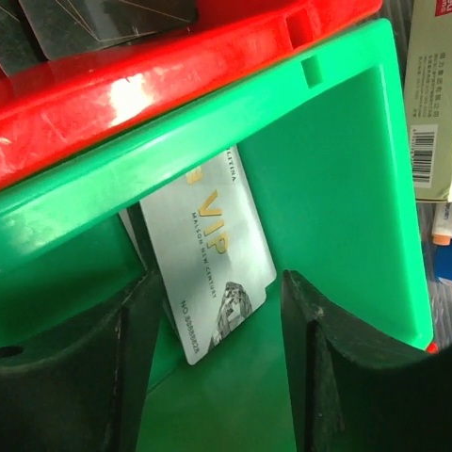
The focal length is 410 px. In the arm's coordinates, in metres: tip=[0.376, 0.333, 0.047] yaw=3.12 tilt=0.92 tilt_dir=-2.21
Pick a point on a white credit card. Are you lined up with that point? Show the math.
White credit card: pixel (199, 211)
Going straight down, the gripper lands at: (185, 266)
Error right in the picture ≈ 0.006 m
Error up in the picture ≈ 0.022 m
Picture right, in the arm's axes = (cos(yaw), sin(yaw)) = (cos(3.12), sin(3.12)) = (-1.000, 0.022)
Picture up, in the arm's axes = (-sin(yaw), cos(yaw)) = (-0.022, -1.000)
Move = error right × picture right + error up × picture up = 0.006 × (-1.000, 0.022) + 0.022 × (-0.022, -1.000) = (-0.006, -0.022) m
New position = tip + move = (0.376, 0.333) + (-0.006, -0.022) = (0.370, 0.311) m
Distance to move = √((-0.006)² + (-0.022)²) = 0.023 m
Lined up (within 0.02 m)? 0.023 ≥ 0.02, so no
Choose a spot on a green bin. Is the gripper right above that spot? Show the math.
Green bin: pixel (29, 256)
Going straight down, the gripper lands at: (185, 266)
Error right in the picture ≈ -0.071 m
Error up in the picture ≈ 0.027 m
Picture right, in the arm's axes = (cos(yaw), sin(yaw)) = (cos(3.12), sin(3.12)) = (-1.000, 0.022)
Picture up, in the arm's axes = (-sin(yaw), cos(yaw)) = (-0.022, -1.000)
Move = error right × picture right + error up × picture up = -0.071 × (-1.000, 0.022) + 0.027 × (-0.022, -1.000) = (0.070, -0.029) m
New position = tip + move = (0.376, 0.333) + (0.070, -0.029) = (0.446, 0.304) m
Distance to move = √(0.070² + (-0.029)²) = 0.076 m
Lined up (within 0.02 m)? 0.076 ≥ 0.02, so no
